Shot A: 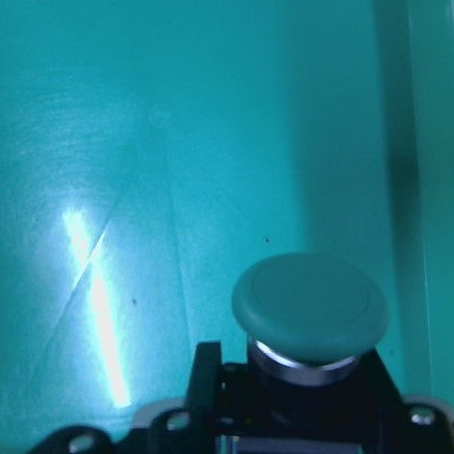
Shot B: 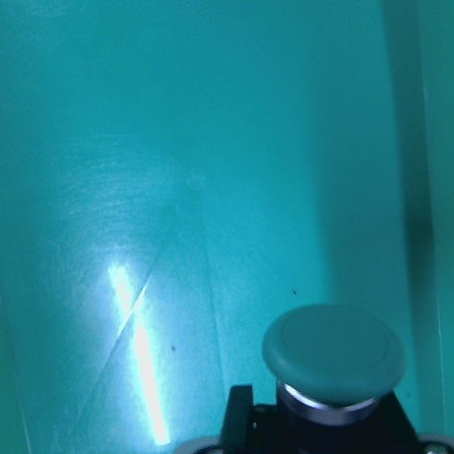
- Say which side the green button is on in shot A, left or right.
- Right
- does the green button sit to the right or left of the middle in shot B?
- Right
